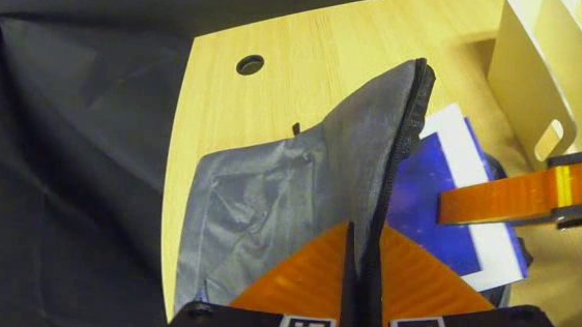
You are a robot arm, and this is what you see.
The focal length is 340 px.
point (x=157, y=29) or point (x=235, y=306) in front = point (x=235, y=306)
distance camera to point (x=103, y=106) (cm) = 75.0
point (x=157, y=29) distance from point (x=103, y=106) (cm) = 27.2
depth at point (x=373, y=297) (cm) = 9.4
